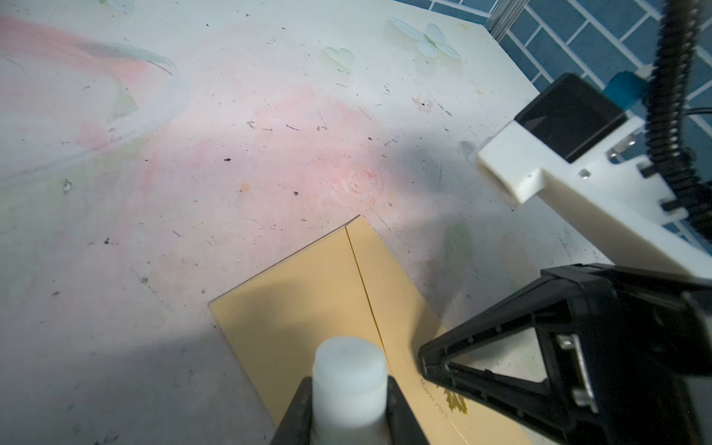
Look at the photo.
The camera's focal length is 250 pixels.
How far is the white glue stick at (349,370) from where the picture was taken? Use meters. I'd say 0.069 m.
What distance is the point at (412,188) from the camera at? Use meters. Maybe 0.218 m.
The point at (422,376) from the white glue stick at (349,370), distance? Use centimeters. 9.8 cm or so.
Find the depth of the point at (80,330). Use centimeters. I'd say 10.7 cm.
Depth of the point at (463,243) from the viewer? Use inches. About 8.2 in from the camera.
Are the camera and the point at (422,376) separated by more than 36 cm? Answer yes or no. no
